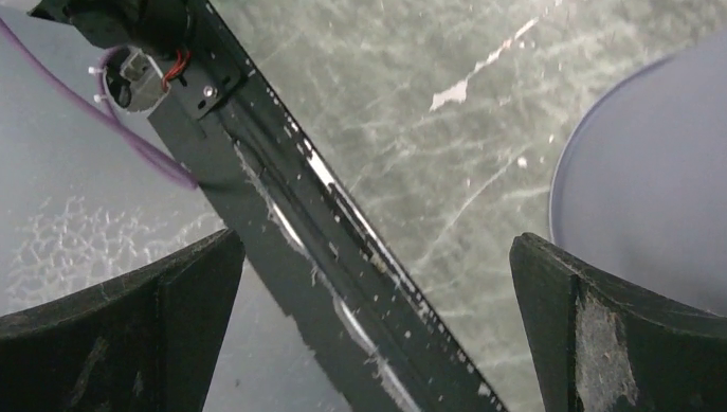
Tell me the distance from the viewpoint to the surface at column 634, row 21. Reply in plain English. Measured from the camera, the surface at column 634, row 21 is 33.5 cm away.
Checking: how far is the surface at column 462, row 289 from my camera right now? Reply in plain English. The camera sees the surface at column 462, row 289 at a depth of 38.3 cm.
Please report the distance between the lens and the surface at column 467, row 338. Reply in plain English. From where the picture was taken, the surface at column 467, row 338 is about 38.3 cm away.
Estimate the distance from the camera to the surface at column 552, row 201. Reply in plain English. The surface at column 552, row 201 lies at roughly 35.5 cm from the camera.
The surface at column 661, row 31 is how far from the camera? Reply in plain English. The depth at the surface at column 661, row 31 is 32.8 cm.
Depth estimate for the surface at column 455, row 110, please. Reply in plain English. Relative to the camera, the surface at column 455, row 110 sits at a depth of 38.3 cm.
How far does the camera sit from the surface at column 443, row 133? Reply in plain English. In camera coordinates, the surface at column 443, row 133 has a depth of 38.7 cm.
